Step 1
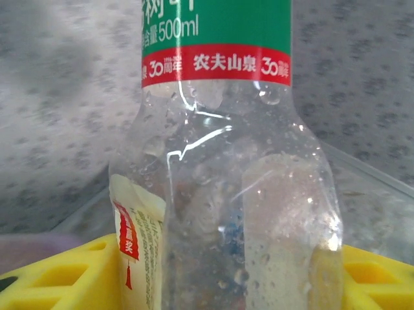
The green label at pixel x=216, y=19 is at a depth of 70 mm.
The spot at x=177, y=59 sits 73 mm from the camera.
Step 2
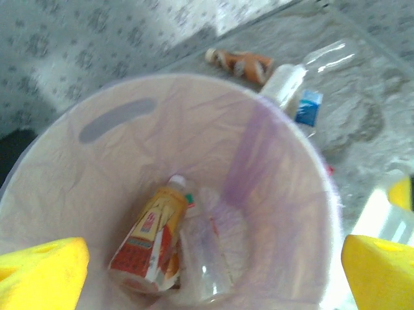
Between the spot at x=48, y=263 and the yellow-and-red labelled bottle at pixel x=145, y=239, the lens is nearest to the spot at x=48, y=263.
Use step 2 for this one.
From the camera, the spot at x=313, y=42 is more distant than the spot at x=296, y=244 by 414 mm.
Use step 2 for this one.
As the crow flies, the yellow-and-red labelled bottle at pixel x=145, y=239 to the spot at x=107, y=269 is 61 mm.
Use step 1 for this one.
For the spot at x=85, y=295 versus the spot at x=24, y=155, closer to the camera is the spot at x=85, y=295.
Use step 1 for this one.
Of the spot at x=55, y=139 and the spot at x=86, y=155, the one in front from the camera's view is the spot at x=55, y=139.
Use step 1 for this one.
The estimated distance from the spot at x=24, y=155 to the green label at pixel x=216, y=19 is 479 mm.
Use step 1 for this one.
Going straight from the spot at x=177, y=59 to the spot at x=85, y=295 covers 64 mm.
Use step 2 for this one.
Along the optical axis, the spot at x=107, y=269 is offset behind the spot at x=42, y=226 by 92 mm.
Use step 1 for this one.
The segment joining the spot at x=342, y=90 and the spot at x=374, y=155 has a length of 191 mm.
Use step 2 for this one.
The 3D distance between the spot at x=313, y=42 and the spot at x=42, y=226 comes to 708 mm.
